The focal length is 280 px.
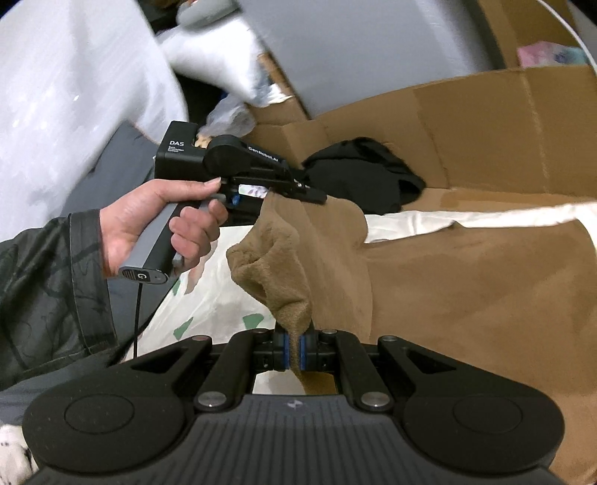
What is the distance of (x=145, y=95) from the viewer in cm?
71.8

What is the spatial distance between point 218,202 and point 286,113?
524mm

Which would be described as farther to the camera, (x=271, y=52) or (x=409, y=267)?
(x=271, y=52)

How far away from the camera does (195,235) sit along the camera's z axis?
261mm

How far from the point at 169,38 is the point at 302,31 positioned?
0.513m

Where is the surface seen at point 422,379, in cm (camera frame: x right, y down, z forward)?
(3.2, 3.2, 6.0)

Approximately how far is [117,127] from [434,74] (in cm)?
87.8

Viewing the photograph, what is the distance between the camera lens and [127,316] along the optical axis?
0.646 meters

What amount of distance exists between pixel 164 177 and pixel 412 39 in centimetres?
48.9

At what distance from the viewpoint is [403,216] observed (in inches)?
18.84

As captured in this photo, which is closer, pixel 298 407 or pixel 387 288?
pixel 298 407

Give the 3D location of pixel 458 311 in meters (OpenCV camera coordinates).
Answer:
(0.182, 0.065, 0.269)

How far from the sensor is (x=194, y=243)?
0.263 m

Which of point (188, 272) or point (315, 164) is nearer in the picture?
point (315, 164)

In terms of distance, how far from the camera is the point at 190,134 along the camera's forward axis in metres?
0.287

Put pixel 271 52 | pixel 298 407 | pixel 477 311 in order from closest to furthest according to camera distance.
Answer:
1. pixel 298 407
2. pixel 477 311
3. pixel 271 52

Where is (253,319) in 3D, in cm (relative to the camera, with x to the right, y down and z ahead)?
(-7.7, 11.9, 48.7)

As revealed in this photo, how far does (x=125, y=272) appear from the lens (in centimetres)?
23.1

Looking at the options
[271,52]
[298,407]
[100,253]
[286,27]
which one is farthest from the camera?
[271,52]

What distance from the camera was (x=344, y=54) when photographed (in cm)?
49.0

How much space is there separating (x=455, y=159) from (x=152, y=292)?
0.795 m

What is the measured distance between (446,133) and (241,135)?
614mm

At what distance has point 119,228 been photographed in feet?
0.784
